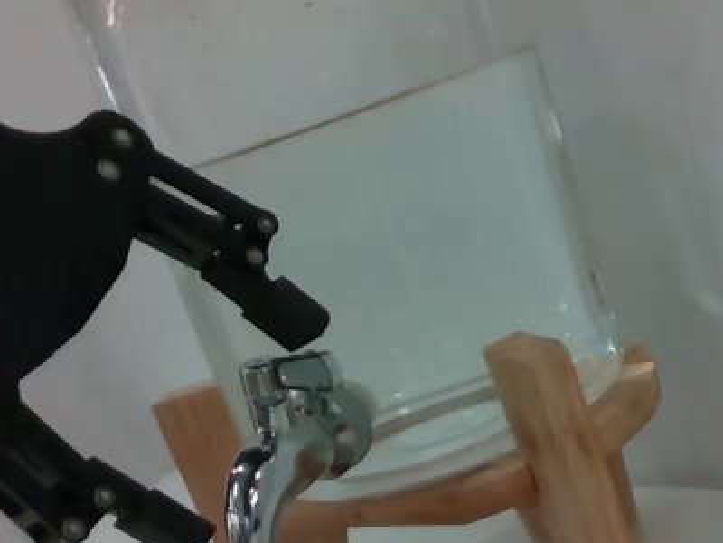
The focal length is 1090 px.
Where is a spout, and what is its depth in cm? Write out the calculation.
Location: (273, 471)
Opposite edges: (229, 540), (312, 420)
Apparent span = √((312 − 229)² + (540 − 420)²) = 146 px
Real span ≈ 4.6 cm
Distance from the camera = focal length × real span ÷ apparent span = 1090 × 4.6 ÷ 146 = 34.3 cm
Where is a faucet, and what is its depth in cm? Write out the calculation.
Location: (313, 422)
Opposite edges: (243, 450), (355, 464)
Apparent span = √((355 − 243)² + (464 − 450)²) = 113 px
Real span ≈ 3.7 cm
Distance from the camera = focal length × real span ÷ apparent span = 1090 × 3.7 ÷ 113 = 35.7 cm
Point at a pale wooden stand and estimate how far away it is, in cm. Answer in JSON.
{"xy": [566, 480], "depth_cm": 33.8}
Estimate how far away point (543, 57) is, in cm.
49.9
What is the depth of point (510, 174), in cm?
36.2
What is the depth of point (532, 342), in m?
0.335
